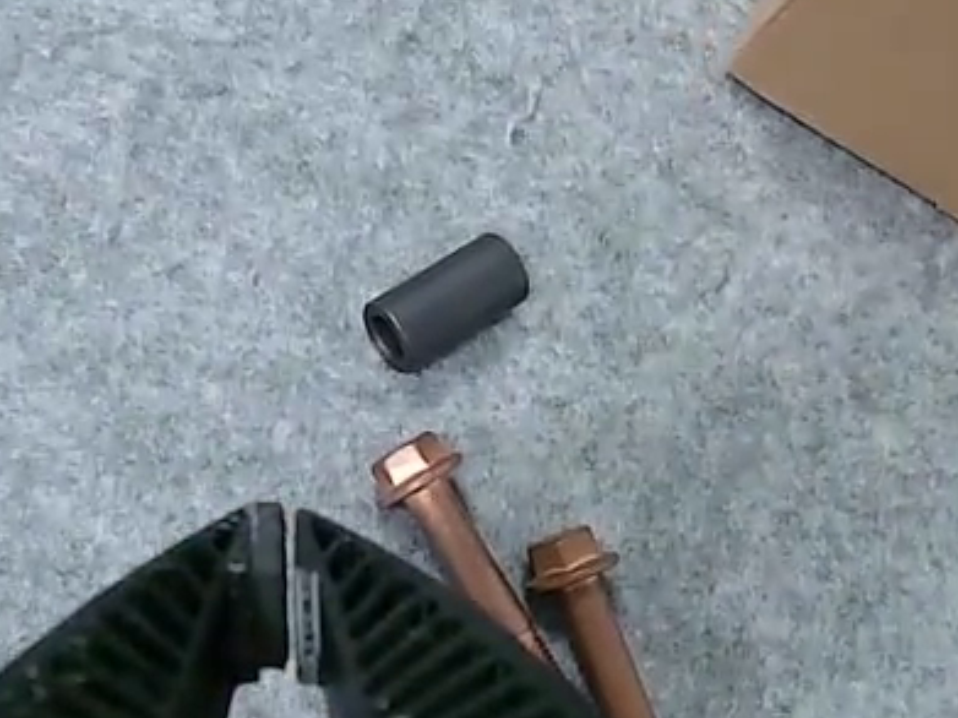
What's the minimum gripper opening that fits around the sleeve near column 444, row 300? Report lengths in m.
Close to 0.018 m.
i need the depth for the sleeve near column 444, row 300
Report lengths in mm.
About 233 mm from the camera.
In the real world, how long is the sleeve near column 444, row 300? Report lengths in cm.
Roughly 3.7 cm at its longest.
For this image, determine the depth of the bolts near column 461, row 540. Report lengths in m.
0.216 m, roughly.
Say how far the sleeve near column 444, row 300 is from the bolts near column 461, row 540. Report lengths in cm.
5.1 cm
